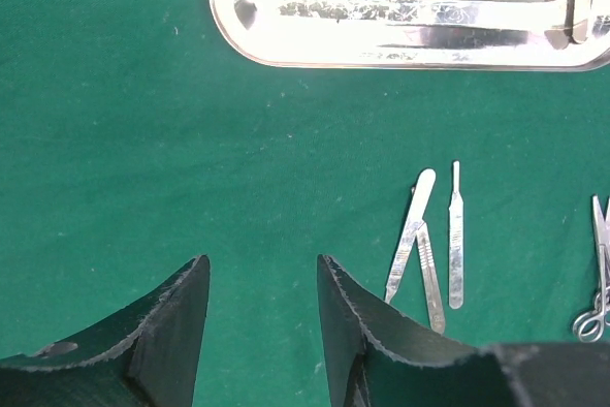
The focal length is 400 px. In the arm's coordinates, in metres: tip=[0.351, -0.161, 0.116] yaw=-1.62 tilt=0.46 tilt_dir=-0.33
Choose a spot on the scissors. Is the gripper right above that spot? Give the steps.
Scissors: pixel (590, 323)
Spot straight below the gripper: (248, 168)
Gap right in the image ≈ 0.290 m
Gap up in the image ≈ -0.155 m
Image right, in the arm's axes = (cos(yaw), sin(yaw)) = (cos(-1.62), sin(-1.62)) = (-0.049, -0.999)
Image up, in the arm's axes = (-sin(yaw), cos(yaw)) = (0.999, -0.049)
Move = gap right · image right + gap up · image up = 0.290 · (-0.049, -0.999) + (-0.155) · (0.999, -0.049) = (-0.169, -0.282) m
Goal = tip + move = (0.351, -0.161) + (-0.169, -0.282) = (0.182, -0.443) m
Distance to move = √((-0.169)² + (-0.282)²) = 0.329 m
Lined up (within 0.02 m)? 0.329 ≥ 0.02, so no
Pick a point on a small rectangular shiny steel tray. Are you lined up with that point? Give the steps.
Small rectangular shiny steel tray: pixel (491, 5)
Spot straight below the gripper: (248, 168)
Gap right in the image ≈ 0.137 m
Gap up in the image ≈ 0.090 m
Image right, in the arm's axes = (cos(yaw), sin(yaw)) = (cos(-1.62), sin(-1.62)) = (-0.049, -0.999)
Image up, in the arm's axes = (-sin(yaw), cos(yaw)) = (0.999, -0.049)
Move = gap right · image right + gap up · image up = 0.137 · (-0.049, -0.999) + 0.090 · (0.999, -0.049) = (0.083, -0.141) m
Goal = tip + move = (0.351, -0.161) + (0.083, -0.141) = (0.434, -0.302) m
Distance to move = √(0.083² + (-0.141)²) = 0.164 m
Lined up (within 0.02 m)? 0.164 ≥ 0.02, so no
